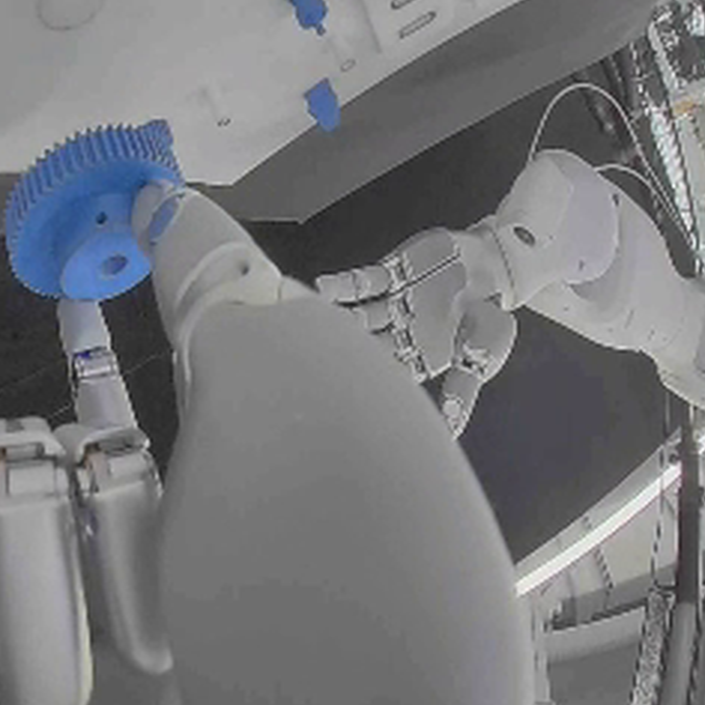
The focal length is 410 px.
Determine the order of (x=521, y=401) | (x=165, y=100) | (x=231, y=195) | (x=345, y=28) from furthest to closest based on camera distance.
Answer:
(x=521, y=401) > (x=231, y=195) > (x=345, y=28) > (x=165, y=100)

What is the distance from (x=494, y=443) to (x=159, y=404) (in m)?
0.938

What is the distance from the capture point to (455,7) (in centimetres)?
23.7

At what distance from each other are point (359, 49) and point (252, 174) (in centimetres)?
16.8

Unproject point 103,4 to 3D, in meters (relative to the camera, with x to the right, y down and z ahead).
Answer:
(-0.076, -0.100, 0.100)

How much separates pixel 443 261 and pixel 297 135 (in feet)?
0.496

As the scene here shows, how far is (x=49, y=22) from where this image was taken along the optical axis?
0.295 ft

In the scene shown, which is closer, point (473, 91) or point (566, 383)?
point (473, 91)

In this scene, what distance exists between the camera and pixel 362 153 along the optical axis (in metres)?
0.521

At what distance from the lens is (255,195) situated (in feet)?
1.469

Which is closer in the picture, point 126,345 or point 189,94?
point 189,94

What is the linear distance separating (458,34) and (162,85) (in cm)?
24.2

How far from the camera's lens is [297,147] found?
14.53 inches

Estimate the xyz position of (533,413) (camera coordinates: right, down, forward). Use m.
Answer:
(0.548, 0.136, 1.187)

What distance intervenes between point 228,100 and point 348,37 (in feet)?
0.260

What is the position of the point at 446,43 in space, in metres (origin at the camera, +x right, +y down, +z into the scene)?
(0.089, -0.196, 0.300)

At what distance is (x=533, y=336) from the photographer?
3.768 feet

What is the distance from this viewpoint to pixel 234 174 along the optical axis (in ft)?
1.129

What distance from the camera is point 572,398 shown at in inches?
47.05

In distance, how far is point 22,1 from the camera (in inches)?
2.98

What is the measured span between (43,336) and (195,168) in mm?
544

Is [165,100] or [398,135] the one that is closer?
[165,100]

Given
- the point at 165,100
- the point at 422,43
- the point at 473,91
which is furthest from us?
the point at 473,91
